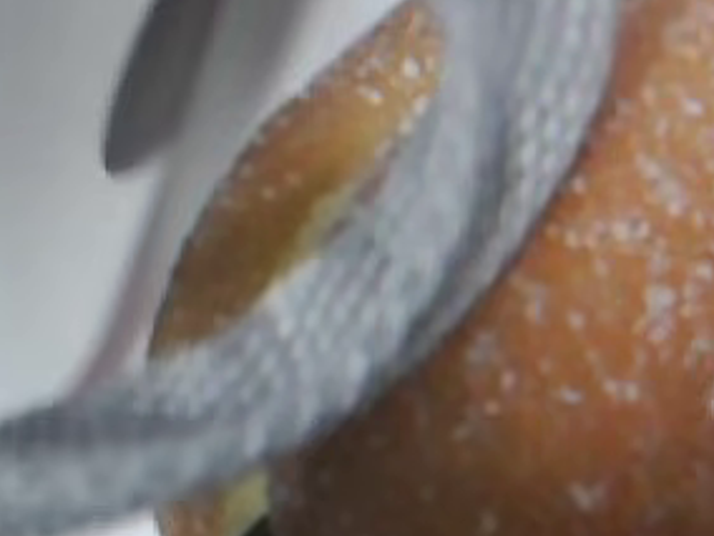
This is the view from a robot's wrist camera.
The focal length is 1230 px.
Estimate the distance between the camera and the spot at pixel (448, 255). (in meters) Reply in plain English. That's 0.089 m.
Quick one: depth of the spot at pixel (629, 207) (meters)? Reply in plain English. About 0.088 m from the camera.
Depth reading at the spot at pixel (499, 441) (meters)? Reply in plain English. Depth: 0.088 m.
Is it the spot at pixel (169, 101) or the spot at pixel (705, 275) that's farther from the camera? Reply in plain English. Probably the spot at pixel (169, 101).
